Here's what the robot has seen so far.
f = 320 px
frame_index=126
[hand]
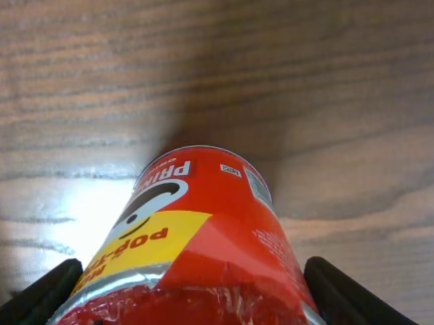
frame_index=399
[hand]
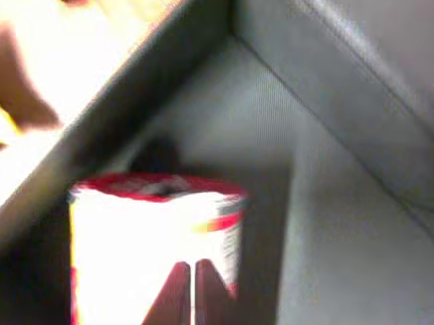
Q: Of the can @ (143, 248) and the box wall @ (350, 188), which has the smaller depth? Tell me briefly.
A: Closer: the can
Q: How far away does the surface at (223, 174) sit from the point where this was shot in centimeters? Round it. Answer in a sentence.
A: It's about 17 centimeters away.
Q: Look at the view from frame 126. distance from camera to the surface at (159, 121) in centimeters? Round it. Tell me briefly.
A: 15 centimeters or so.
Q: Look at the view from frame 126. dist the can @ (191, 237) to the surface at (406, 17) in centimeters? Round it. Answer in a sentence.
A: The distance is about 13 centimeters.
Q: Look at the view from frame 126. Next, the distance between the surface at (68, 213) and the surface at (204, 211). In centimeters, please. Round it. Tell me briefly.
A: Approximately 10 centimeters.
